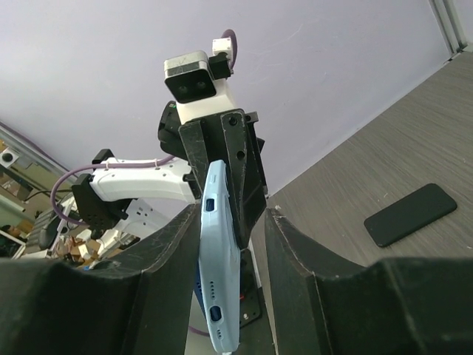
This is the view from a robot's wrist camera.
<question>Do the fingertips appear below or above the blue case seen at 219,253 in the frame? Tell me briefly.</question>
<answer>In the frame, the fingertips are above the blue case seen at 219,253.</answer>
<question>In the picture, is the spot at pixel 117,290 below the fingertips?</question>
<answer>Yes.</answer>
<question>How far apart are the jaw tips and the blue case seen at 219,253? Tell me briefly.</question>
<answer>2.2 cm from the fingertips.</answer>
